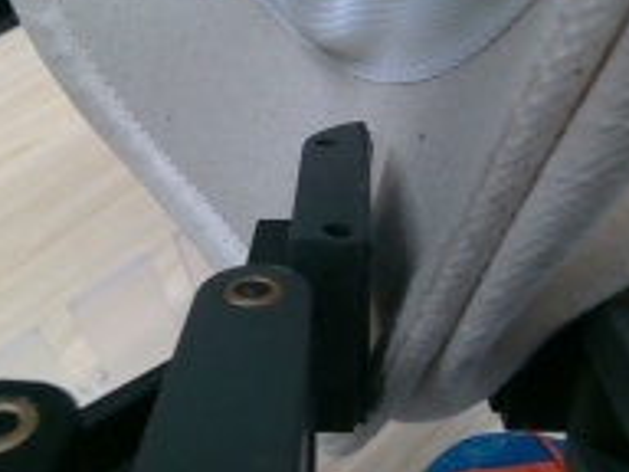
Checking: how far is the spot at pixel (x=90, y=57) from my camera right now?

Around 16.6 cm.

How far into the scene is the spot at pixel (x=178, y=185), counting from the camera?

Around 16.8 cm.

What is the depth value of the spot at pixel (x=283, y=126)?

Around 16.2 cm.

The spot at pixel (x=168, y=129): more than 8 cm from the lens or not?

Yes.

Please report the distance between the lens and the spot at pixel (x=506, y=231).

Around 7.1 cm.

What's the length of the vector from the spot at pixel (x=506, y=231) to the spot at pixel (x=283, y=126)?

Around 9.8 cm.

